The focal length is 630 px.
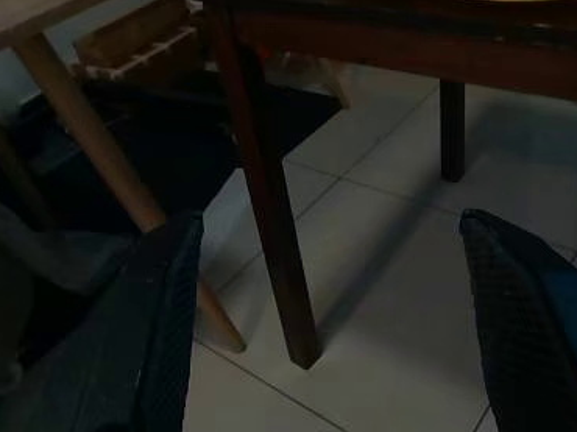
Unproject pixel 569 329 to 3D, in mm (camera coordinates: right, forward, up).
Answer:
(34, 79, -13)

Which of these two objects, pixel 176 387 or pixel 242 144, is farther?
pixel 242 144

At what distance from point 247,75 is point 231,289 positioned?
601 millimetres

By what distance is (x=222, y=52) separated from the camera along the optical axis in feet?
2.422

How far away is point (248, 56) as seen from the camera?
2.427ft

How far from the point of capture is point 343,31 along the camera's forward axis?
609mm

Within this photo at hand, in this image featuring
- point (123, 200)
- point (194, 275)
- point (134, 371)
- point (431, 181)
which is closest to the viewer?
point (134, 371)

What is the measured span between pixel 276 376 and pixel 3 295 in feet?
1.531

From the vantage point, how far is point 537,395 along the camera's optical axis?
0.084 m

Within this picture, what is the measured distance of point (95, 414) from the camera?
0.068 m

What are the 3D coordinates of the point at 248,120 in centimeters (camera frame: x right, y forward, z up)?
(-5.0, 78.8, 12.1)

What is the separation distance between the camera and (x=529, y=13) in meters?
0.493

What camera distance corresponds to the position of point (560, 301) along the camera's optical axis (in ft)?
0.270

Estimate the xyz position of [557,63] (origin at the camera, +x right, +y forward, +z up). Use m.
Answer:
(0.210, 0.490, 0.120)

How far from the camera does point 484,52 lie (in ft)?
1.721

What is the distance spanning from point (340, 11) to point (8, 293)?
29.76 inches

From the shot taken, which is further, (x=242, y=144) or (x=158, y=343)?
(x=242, y=144)

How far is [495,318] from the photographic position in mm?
98

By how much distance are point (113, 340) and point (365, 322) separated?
1.092 metres

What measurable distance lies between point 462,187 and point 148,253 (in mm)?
1347

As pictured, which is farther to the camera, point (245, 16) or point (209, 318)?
point (209, 318)

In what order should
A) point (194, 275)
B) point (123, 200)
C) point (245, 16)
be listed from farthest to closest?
point (123, 200)
point (245, 16)
point (194, 275)

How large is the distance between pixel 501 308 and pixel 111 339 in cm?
5.5
